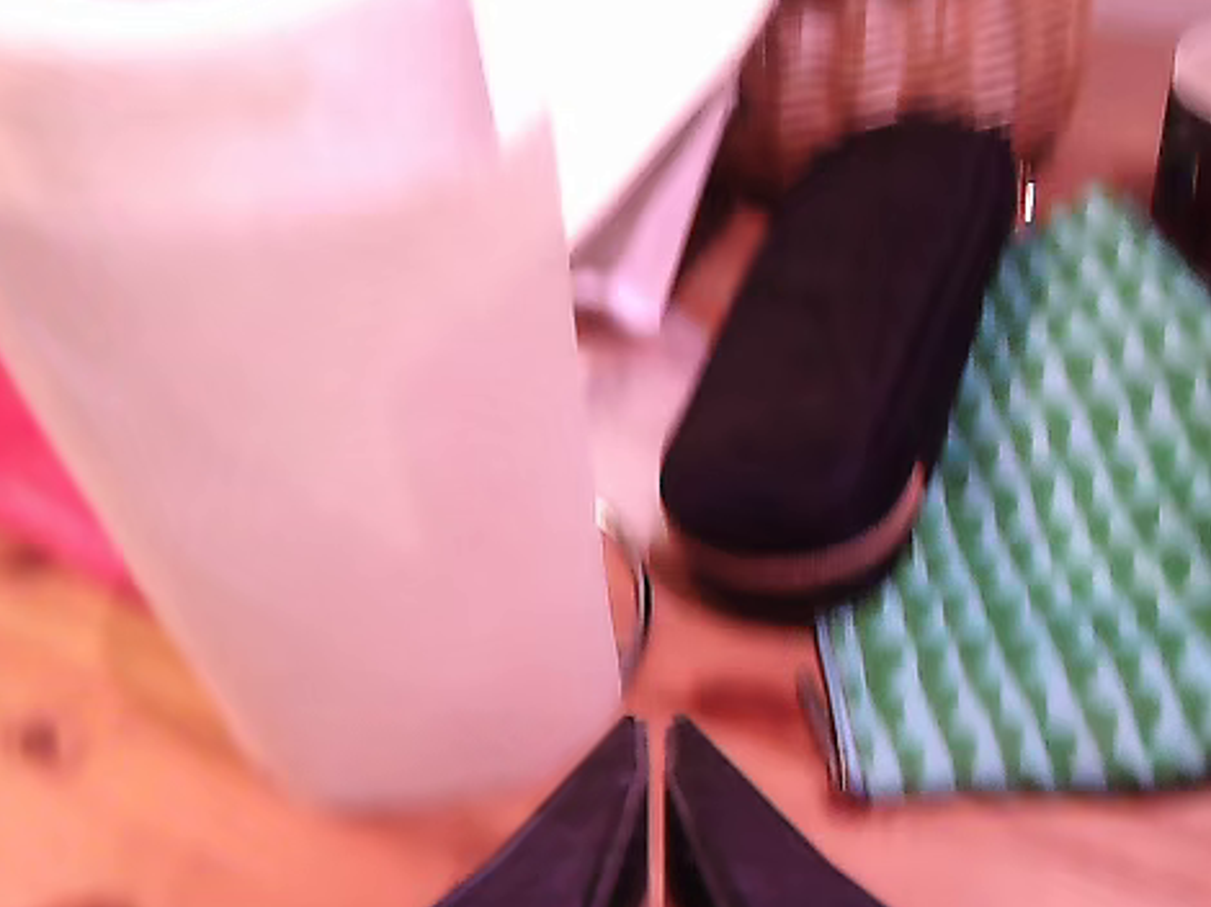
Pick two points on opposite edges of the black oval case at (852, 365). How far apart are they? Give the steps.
Real span ≈ 8.3 cm
Edges: (725, 322), (954, 401)
Span in pixels = sqrt((954 - 725)^2 + (401 - 322)^2) = 242 px
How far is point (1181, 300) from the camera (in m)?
0.380
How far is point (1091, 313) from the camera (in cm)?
39.1
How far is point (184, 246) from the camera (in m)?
0.183
